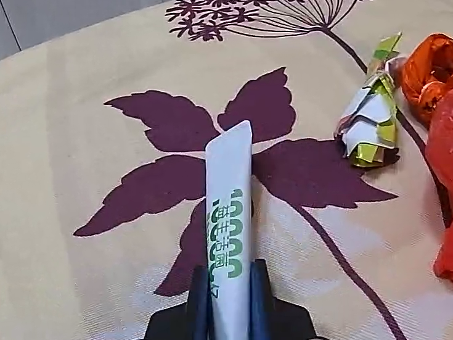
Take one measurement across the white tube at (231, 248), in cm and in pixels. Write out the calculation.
Actual span ≈ 1.4 cm
Edges: (207, 248), (249, 249)
Span in the image = sqrt((249 - 207)^2 + (249 - 248)^2) = 42 px
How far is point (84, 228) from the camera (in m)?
0.146
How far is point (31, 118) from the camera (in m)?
0.197
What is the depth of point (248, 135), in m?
0.149
